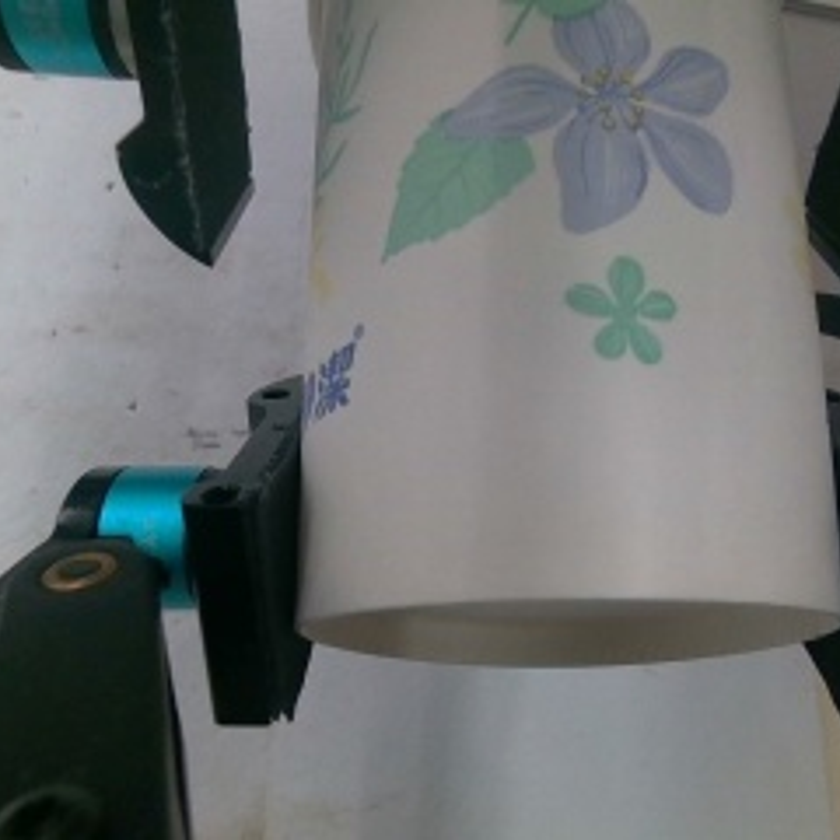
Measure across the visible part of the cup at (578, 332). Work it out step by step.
Actual size ≈ 4.3 cm
Opposite edges: (313, 332), (813, 332)
Size in pixels = 813 - 313 = 500 px
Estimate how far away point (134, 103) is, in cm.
23.0
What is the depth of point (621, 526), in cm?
5.2
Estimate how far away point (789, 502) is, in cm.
6.0
